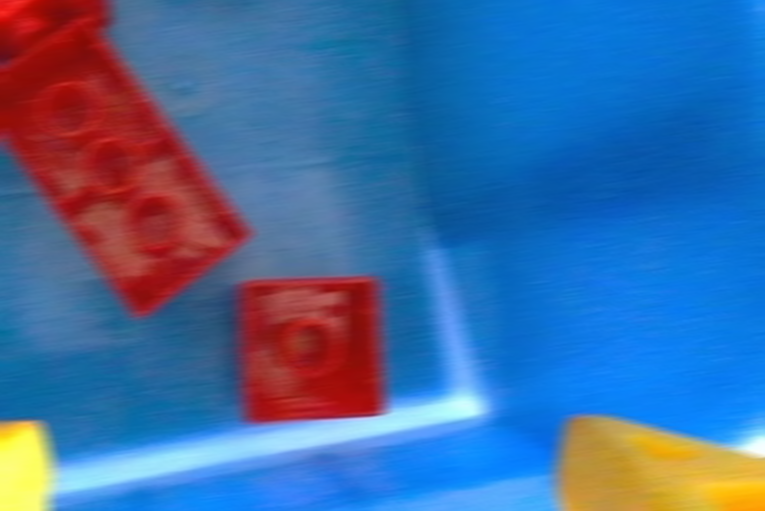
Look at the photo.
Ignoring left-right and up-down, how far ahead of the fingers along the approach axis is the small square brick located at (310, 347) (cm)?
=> 6.0 cm
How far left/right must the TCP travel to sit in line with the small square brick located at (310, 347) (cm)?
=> 0.3 cm right
